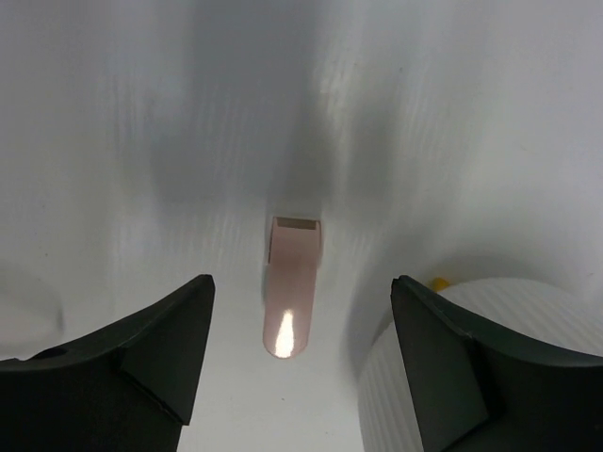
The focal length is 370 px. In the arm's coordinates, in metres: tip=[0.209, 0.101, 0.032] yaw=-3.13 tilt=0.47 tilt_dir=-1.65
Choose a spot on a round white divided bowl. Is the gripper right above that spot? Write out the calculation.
Round white divided bowl: at (532, 308)
Going straight down, the gripper lands at: (299, 260)
Gap right in the picture: about 0.102 m
Gap up in the picture: about -0.017 m
Picture right, in the arm's axes = (cos(yaw), sin(yaw)) = (cos(-3.13), sin(-3.13)) = (-1.000, -0.012)
Picture up, in the arm's axes = (-sin(yaw), cos(yaw)) = (0.012, -1.000)
Move = gap right * picture right + gap up * picture up = 0.102 * (-1.000, -0.012) + (-0.017) * (0.012, -1.000) = (-0.102, 0.016) m
Goal = tip + move = (0.209, 0.101) + (-0.102, 0.016) = (0.107, 0.117) m
Distance to move = sqrt((-0.102)^2 + 0.016^2) = 0.103 m
Lined up (within 0.02 m)? 0.103 >= 0.02, so no
